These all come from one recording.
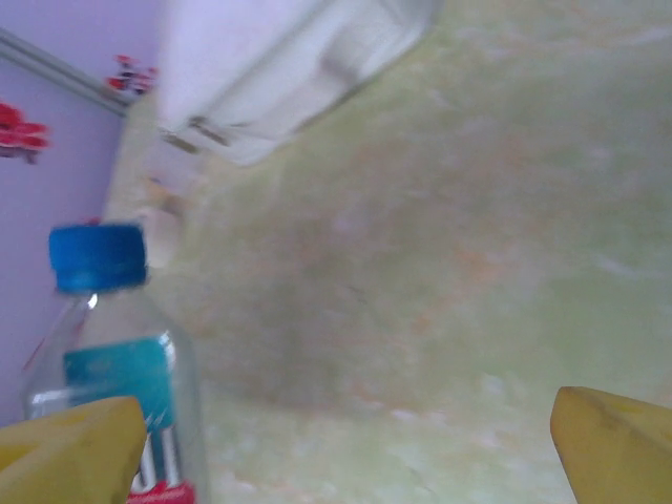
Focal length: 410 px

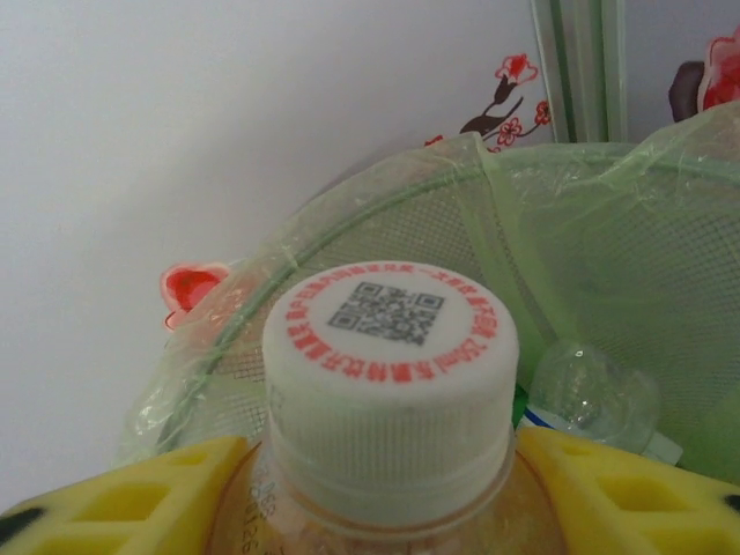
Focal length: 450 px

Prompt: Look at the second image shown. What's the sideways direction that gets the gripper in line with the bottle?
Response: right

